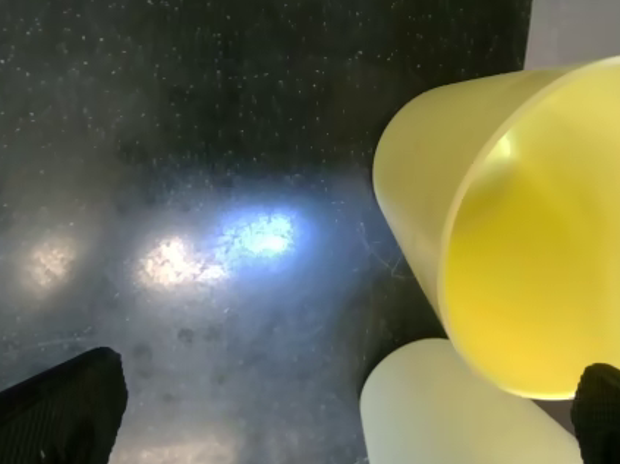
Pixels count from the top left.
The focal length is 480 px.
Q: Along the viewing direction, how far away is the surface at x=246, y=24, in centimetres? Digits only.
A: 15
Q: Along the viewing direction, how far away is the white cup @ x=441, y=431, in centimetres? Digits only.
A: 15
Q: how far away is the surface at x=566, y=56 from the camera in this shot
Use centimetres. Digits only.
A: 18
Q: If I'm looking through this camera, how far away is the surface at x=211, y=223, in centimetres? Digits only.
A: 17
Q: What's the depth to the surface at x=120, y=381, in centimetres? Digits only.
A: 10
